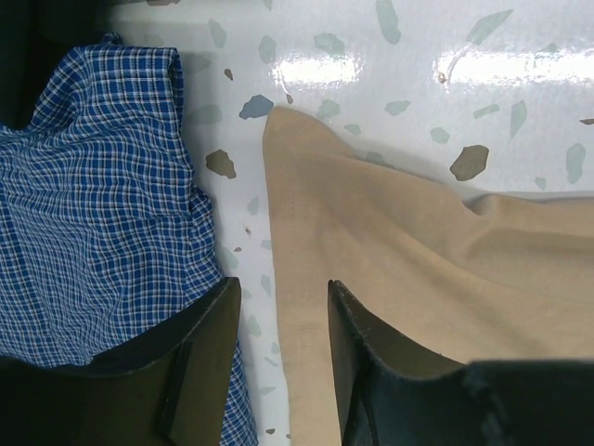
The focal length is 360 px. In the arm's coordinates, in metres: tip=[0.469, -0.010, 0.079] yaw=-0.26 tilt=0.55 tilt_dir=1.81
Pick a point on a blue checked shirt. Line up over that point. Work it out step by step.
Blue checked shirt: pixel (108, 231)
Where the gripper would land: (318, 230)
Error right in the image ≈ -0.114 m
Error up in the image ≈ 0.000 m
Image right, in the arm's axes = (cos(yaw), sin(yaw)) = (cos(-0.26), sin(-0.26)) = (0.966, -0.257)
Image up, in the arm's axes = (-sin(yaw), cos(yaw)) = (0.257, 0.966)
Move = error right × image right + error up × image up = -0.114 × (0.966, -0.257) + 0.000 × (0.257, 0.966) = (-0.110, 0.029) m
Goal = tip + move = (0.469, -0.010) + (-0.110, 0.029) = (0.359, 0.019) m
Distance to move = √((-0.110)² + 0.029²) = 0.114 m
Already lined up (within 0.02 m)? 0.114 ≥ 0.02, so no
